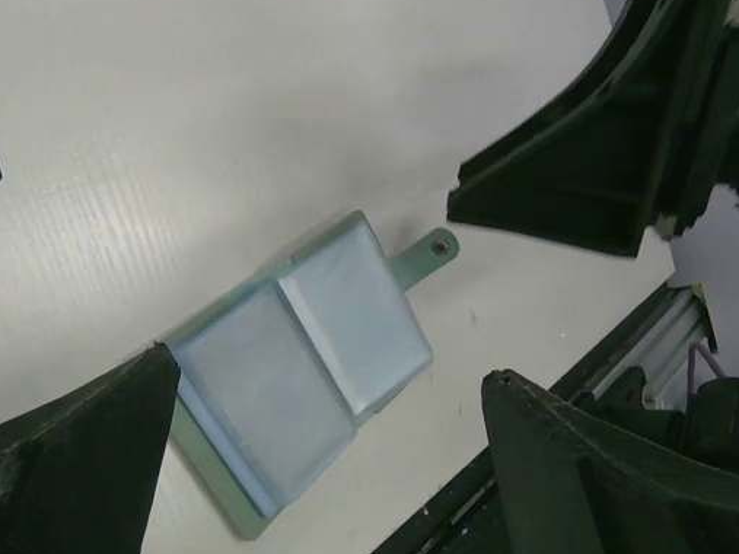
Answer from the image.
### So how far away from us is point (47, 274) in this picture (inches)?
8.9 in

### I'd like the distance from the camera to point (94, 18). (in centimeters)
25.8 cm

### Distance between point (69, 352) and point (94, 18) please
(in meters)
0.150 m

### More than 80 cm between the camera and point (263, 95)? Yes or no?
no

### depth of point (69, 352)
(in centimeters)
22.7 cm

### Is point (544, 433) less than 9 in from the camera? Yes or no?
yes

